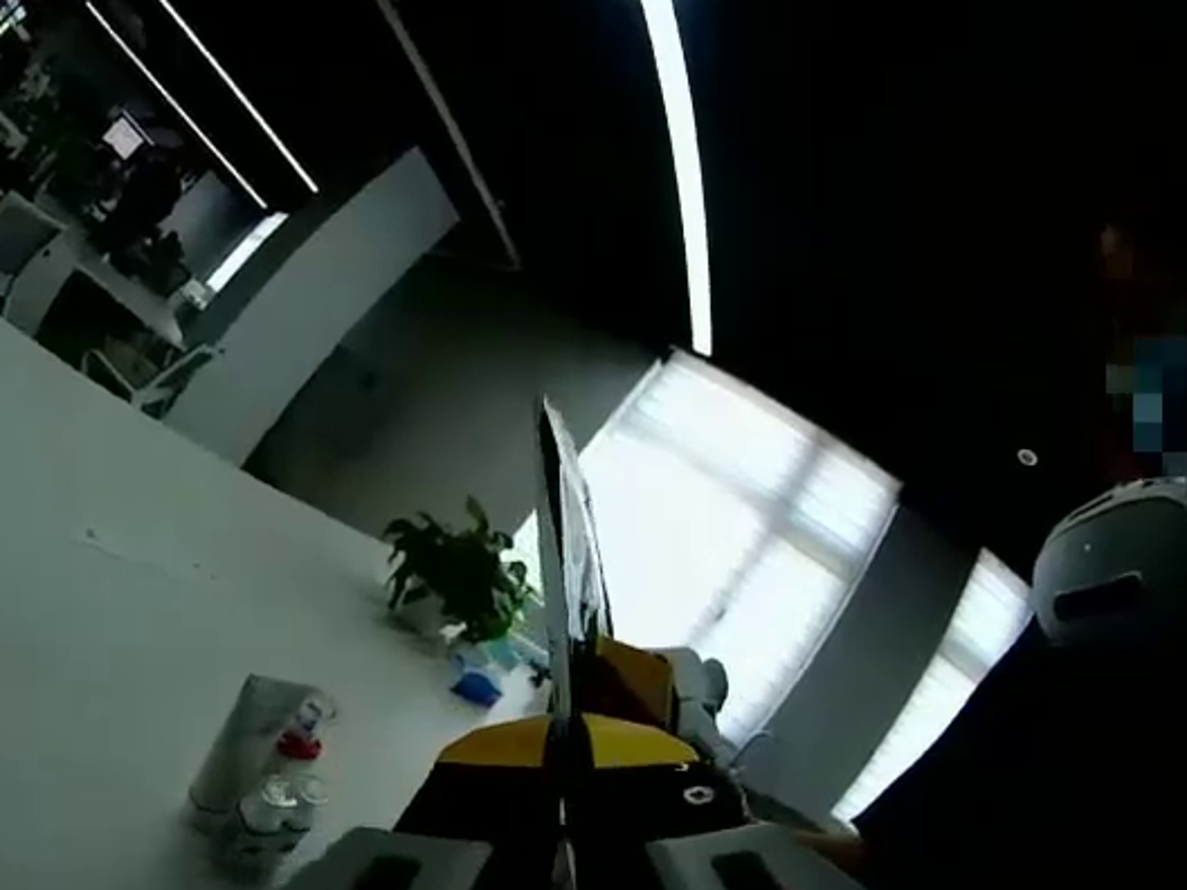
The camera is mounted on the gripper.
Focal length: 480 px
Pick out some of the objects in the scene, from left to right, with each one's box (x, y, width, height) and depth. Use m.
1. clear plastic bottle: [218, 775, 81, 104], 0.224 m
2. green potted plant: [384, 497, 144, 148], 1.137 m
3. blue plastic object: [452, 670, 49, 38], 0.995 m

